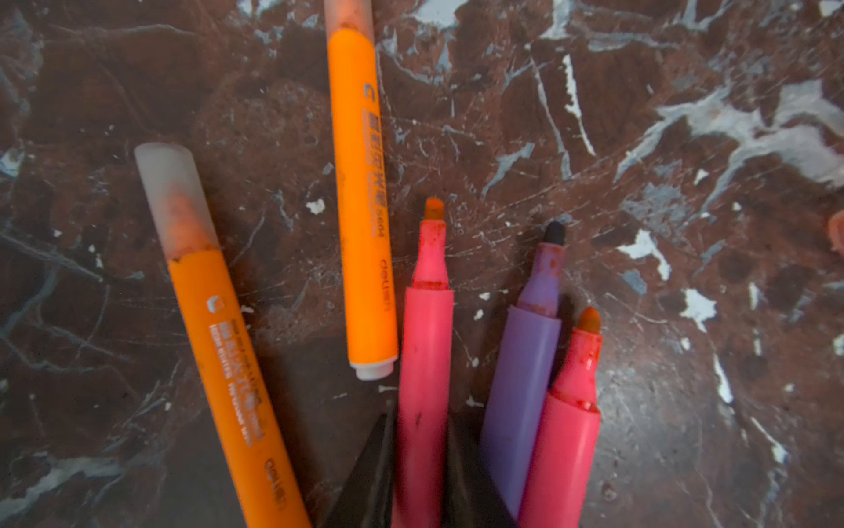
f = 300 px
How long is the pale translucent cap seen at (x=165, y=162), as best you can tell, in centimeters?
3.5 cm
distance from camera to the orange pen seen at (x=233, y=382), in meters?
0.091 m
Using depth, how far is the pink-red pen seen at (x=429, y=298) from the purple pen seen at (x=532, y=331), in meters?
0.030 m
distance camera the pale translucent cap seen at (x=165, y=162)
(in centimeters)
9.5 cm
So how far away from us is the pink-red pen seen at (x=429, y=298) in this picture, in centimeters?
8.2 cm
